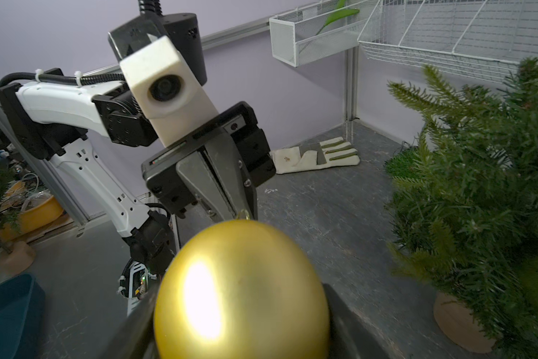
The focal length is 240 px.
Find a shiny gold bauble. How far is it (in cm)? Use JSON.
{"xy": [241, 319], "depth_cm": 6.3}
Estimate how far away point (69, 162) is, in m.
0.425
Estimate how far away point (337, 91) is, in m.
0.878
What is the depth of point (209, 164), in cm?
16.4
